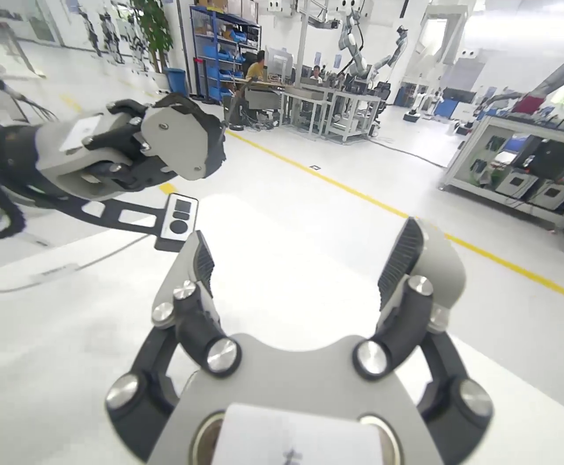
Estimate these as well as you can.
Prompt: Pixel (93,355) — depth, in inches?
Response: Estimated at 10 inches.

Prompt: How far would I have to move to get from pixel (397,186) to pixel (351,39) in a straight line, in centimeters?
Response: 228 centimeters

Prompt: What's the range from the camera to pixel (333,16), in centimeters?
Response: Its depth is about 402 centimeters.

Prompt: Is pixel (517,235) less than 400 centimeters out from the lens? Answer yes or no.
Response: Yes

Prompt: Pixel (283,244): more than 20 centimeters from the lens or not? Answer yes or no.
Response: Yes

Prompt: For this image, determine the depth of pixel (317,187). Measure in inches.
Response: Roughly 86 inches from the viewpoint.

